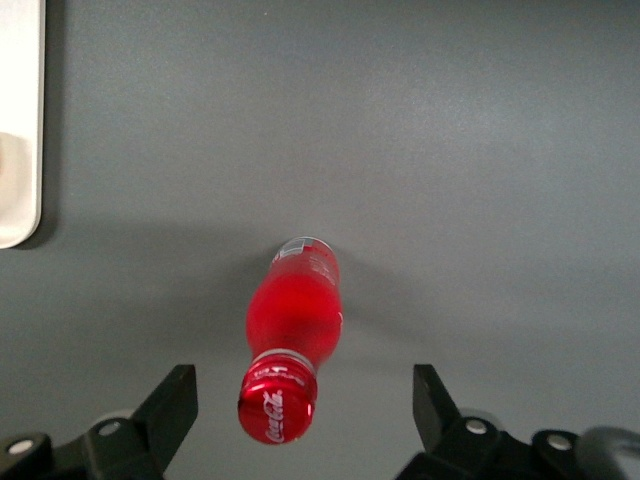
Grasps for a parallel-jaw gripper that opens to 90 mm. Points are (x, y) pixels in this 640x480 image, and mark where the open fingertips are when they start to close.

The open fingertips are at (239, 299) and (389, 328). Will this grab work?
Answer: No

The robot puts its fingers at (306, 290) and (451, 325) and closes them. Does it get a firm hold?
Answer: No

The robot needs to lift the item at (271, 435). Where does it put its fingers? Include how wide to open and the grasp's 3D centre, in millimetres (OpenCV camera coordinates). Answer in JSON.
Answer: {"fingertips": [[221, 356], [343, 372]], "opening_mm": 48, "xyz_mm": [-16, 49, 151]}

